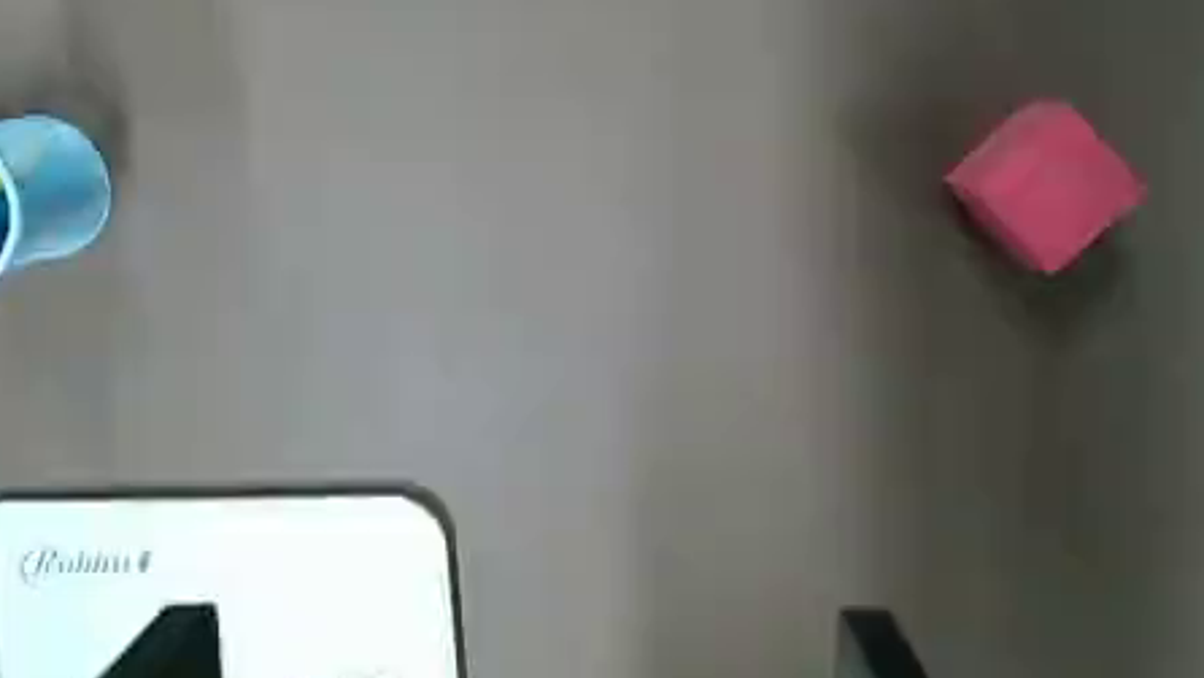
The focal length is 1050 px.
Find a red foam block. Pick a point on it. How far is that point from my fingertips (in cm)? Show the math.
Where the fingertips would meet: pixel (535, 625), depth ≈ 15.6 cm
Red foam block: pixel (1043, 185), depth ≈ 51.7 cm
Forward = object depth − fingertip depth = 51.7 − 15.6 = 36.1 cm
Right of the fingertips ≈ 23.3 cm
Down from the fingertips ≈ -10.0 cm
Distance = √(forward² + right² + down²) = √(36.1² + 23.3² + (-10.0)²) = 44.1 cm
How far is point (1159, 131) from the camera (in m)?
0.571
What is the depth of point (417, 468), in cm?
63.2
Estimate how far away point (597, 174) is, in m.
0.593
